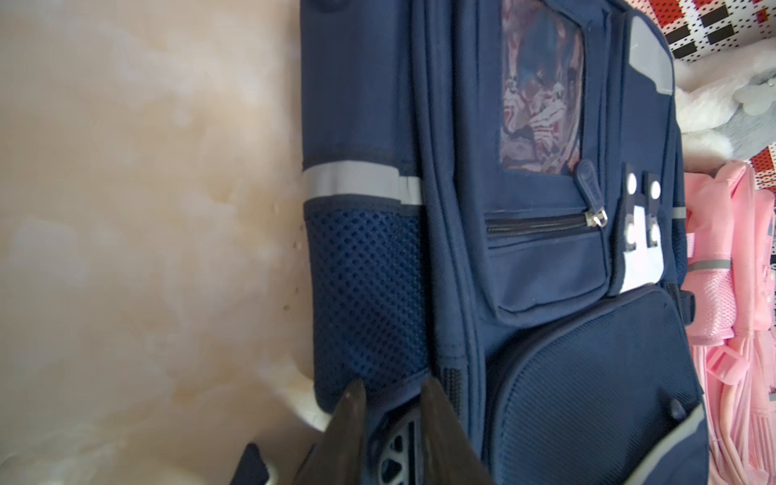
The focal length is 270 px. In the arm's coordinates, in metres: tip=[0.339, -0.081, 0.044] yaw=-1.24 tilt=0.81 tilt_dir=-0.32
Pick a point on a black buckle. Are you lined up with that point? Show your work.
Black buckle: at (397, 445)
Where the gripper would land if lowered straight down: (391, 393)
Offset right in the image ≈ 0.001 m
Offset up in the image ≈ -0.015 m
Image right, in the arm's axes = (cos(yaw), sin(yaw)) = (cos(-1.24), sin(-1.24)) = (0.325, -0.946)
Image up, in the arm's axes = (-sin(yaw), cos(yaw)) = (0.946, 0.325)
Move = offset right · image right + offset up · image up = 0.001 · (0.325, -0.946) + (-0.015) · (0.946, 0.325) = (-0.014, -0.006) m
Target = tip + move = (0.339, -0.081) + (-0.014, -0.006) = (0.325, -0.087) m
Distance to move = √((-0.014)² + (-0.006)²) = 0.015 m
Lined up (within 0.02 m)? 0.015 < 0.02, so yes
